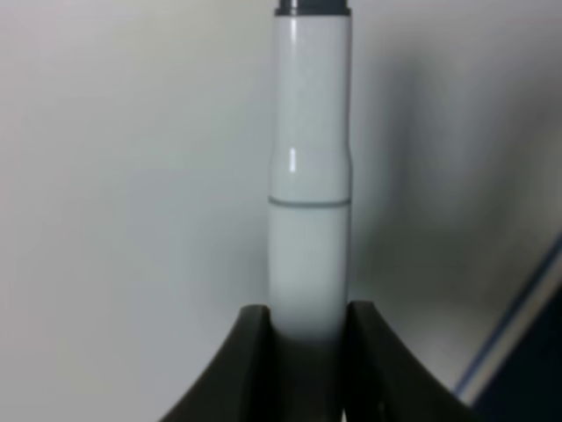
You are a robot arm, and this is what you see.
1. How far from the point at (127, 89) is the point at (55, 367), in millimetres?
Roughly 129 mm.
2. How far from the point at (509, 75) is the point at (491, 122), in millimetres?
Roughly 17 mm.
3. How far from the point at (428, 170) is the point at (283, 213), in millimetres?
Roughly 114 mm.
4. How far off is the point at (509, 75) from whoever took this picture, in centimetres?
Estimated at 18.6 cm.
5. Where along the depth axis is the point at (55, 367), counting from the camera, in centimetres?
About 23.7 cm from the camera.
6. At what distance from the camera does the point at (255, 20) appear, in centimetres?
I'd say 18.0 cm.
